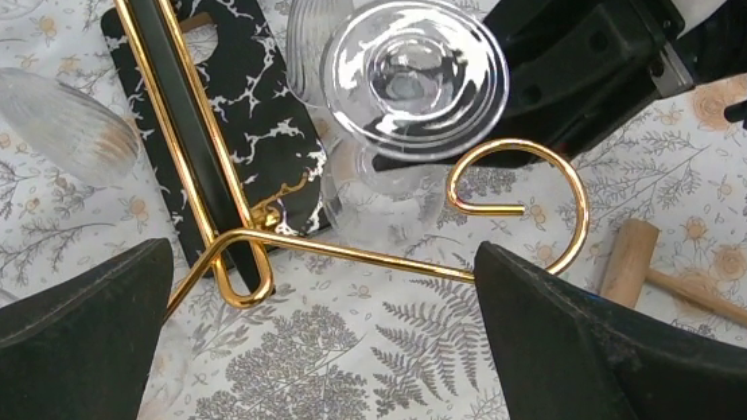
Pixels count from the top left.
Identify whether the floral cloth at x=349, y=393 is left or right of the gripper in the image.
To reach the floral cloth at x=349, y=393, the hand has to go right.
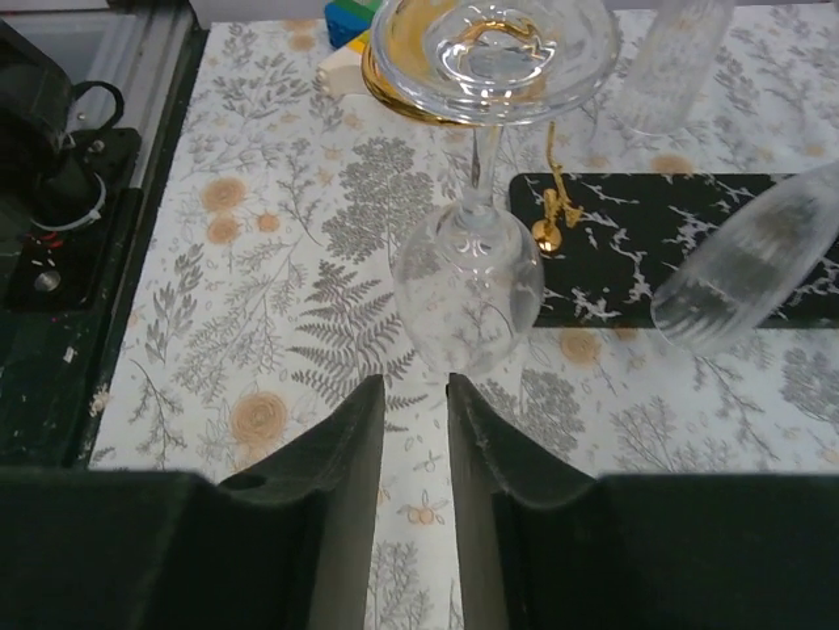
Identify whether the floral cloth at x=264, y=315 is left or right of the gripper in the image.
To reach the floral cloth at x=264, y=315, the hand has to go left.
